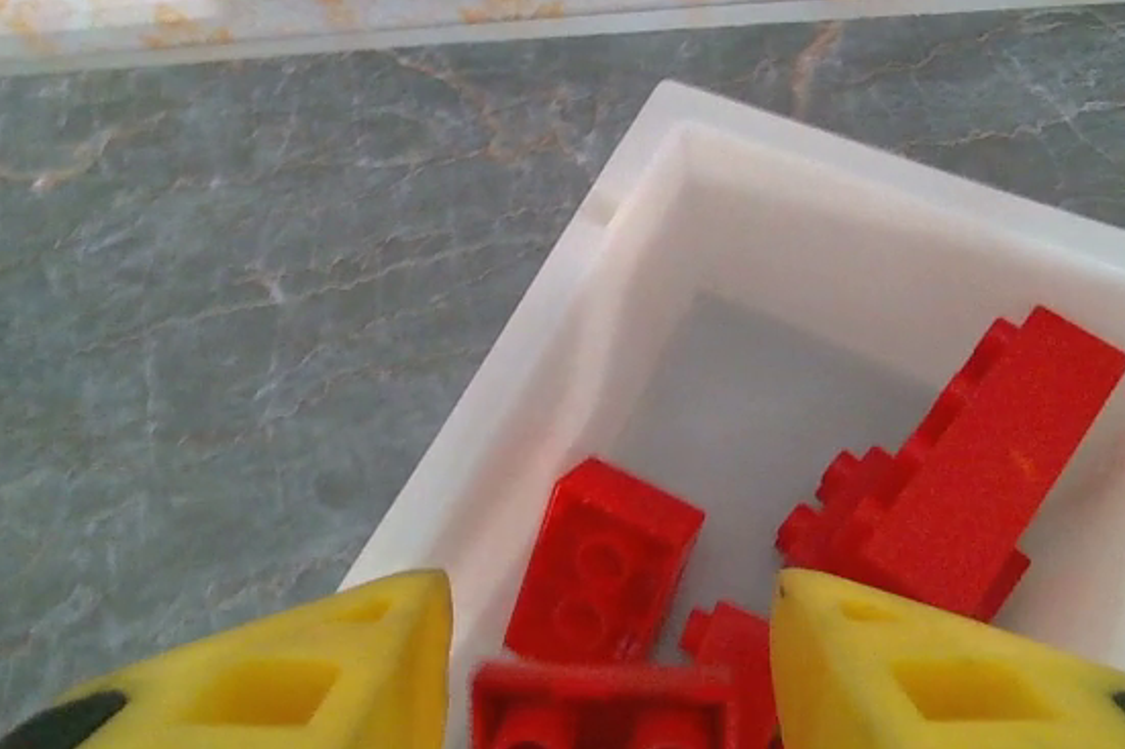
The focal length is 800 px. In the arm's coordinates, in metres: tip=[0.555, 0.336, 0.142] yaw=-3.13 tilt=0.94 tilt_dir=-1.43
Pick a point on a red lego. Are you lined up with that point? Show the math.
Red lego: at (615, 539)
Going straight down, the gripper lands at: (683, 658)
Gap right in the image: about -0.014 m
Gap up in the image: about 0.024 m
Image right, in the arm's axes = (cos(yaw), sin(yaw)) = (cos(-3.13), sin(-3.13)) = (-1.000, -0.012)
Image up, in the arm's axes = (-sin(yaw), cos(yaw)) = (0.012, -1.000)
Move = gap right * image right + gap up * image up = -0.014 * (-1.000, -0.012) + 0.024 * (0.012, -1.000) = (0.014, -0.024) m
Target = tip + move = (0.555, 0.336) + (0.014, -0.024) = (0.569, 0.312) m
Distance to move = sqrt(0.014^2 + (-0.024)^2) = 0.028 m
Lined up (within 0.02 m)? 0.028 >= 0.02, so no
